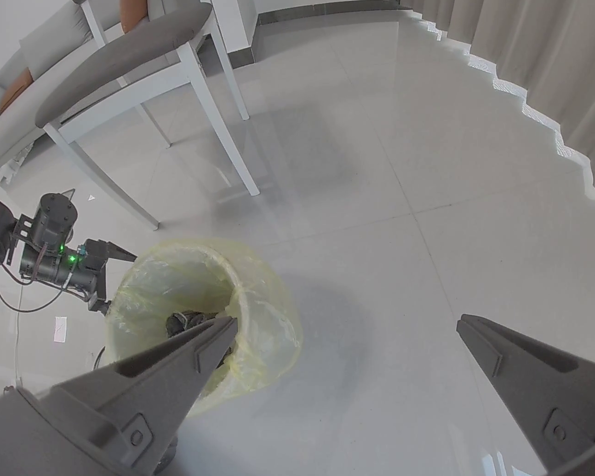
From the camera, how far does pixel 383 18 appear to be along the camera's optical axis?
1.193 meters

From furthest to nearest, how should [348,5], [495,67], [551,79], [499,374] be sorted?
[348,5], [495,67], [551,79], [499,374]

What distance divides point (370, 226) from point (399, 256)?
10.1cm

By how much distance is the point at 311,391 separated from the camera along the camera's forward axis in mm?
435

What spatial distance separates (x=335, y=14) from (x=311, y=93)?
1252 millimetres

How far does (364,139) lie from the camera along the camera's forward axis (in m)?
0.680

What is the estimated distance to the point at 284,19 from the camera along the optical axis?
137.6cm

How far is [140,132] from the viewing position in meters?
0.995

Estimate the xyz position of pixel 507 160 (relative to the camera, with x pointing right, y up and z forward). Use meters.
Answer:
(0.648, 0.227, 0.533)

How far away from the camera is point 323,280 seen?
1.722 ft

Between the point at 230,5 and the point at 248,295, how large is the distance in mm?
1264

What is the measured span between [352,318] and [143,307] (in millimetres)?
389

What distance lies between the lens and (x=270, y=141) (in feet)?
2.488

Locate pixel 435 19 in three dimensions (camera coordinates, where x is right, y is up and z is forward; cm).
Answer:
(84.0, 140.8, 97.0)

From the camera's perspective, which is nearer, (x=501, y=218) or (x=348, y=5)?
(x=501, y=218)

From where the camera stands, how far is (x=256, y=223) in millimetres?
628

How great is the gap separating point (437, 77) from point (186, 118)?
1.140m

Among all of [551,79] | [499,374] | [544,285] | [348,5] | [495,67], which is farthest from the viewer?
[348,5]

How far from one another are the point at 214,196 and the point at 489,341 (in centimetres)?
73.1

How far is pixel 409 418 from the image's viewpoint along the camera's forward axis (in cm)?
36.8

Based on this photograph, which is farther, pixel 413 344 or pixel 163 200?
pixel 163 200

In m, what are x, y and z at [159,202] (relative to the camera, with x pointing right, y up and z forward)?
(-0.459, 0.103, 0.746)
